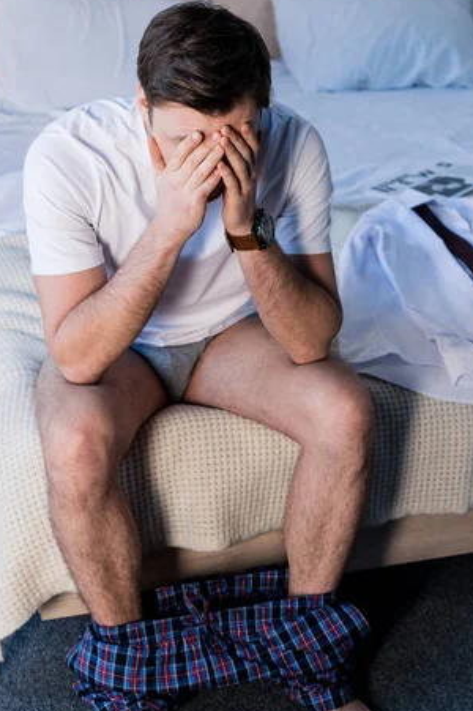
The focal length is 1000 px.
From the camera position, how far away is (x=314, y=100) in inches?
114

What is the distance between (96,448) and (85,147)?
0.41 m

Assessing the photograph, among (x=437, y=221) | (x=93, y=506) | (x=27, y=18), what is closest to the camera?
(x=93, y=506)

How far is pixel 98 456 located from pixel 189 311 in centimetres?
32

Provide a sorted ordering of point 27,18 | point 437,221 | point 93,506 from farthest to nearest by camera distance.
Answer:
point 27,18 → point 437,221 → point 93,506

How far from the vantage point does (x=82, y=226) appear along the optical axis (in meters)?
1.38

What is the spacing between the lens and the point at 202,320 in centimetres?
156

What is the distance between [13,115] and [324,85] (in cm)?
91

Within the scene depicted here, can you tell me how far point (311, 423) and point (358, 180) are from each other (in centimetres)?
107

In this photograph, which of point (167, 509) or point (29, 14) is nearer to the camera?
point (167, 509)

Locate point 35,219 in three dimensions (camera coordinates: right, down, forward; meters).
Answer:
(-0.27, -0.18, 1.36)

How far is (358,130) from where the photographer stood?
2.65 meters

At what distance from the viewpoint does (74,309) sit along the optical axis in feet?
4.48

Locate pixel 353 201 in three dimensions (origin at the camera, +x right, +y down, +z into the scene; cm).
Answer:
(25, -34, 218)

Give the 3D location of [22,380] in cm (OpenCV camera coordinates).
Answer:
(-32, 4, 153)

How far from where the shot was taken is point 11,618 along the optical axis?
1410 millimetres

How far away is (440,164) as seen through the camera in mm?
2441

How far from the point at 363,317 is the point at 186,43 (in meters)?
0.63

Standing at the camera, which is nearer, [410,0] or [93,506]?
[93,506]

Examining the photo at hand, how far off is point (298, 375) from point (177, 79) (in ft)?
1.50

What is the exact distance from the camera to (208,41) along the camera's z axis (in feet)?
4.12

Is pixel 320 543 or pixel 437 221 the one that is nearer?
pixel 320 543

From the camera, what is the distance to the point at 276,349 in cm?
153
